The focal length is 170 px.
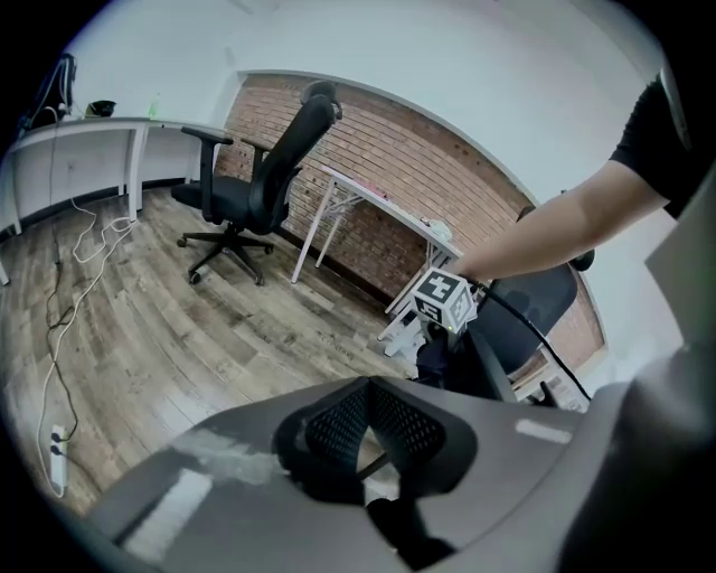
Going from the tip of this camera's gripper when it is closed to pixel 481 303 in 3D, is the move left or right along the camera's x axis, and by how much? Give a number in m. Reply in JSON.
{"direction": "right", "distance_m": 0.342}

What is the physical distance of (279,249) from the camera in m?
1.298

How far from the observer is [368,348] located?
1.033 metres

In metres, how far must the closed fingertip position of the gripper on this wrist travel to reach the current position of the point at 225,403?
0.700

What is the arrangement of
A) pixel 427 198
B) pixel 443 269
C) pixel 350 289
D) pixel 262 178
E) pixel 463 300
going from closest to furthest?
pixel 463 300 < pixel 262 178 < pixel 443 269 < pixel 427 198 < pixel 350 289

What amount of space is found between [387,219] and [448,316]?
115.5 cm

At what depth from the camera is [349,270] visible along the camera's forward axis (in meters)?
1.469

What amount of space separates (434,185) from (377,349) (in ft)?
3.973

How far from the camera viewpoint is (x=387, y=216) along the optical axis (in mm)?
1204

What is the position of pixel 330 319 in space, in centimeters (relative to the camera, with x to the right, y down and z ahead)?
(-22.0, 16.2, 104.8)

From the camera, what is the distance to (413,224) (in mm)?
686

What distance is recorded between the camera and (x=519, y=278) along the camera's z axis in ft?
1.372

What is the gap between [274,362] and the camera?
67.0 centimetres

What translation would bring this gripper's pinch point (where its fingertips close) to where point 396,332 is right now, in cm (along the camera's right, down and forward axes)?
(22.1, 23.1, 109.0)

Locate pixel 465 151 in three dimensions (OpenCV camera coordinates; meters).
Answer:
(0.701, -0.996, 0.858)

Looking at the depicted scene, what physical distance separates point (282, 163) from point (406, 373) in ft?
4.384

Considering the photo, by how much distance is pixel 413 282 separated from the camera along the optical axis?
1.253 metres

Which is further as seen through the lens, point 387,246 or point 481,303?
point 387,246

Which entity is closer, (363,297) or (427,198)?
(427,198)

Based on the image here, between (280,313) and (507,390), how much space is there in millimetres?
973

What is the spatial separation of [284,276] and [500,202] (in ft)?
5.453

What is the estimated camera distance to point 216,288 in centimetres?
74.0

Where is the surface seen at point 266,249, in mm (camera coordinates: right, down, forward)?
(-749, -344, 1150)

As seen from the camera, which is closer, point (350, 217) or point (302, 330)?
point (302, 330)

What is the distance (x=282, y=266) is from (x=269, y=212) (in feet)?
1.716

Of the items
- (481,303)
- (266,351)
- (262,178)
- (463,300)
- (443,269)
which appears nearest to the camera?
(463,300)

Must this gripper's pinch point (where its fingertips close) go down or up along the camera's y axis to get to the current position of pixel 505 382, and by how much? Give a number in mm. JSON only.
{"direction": "down", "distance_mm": 98}
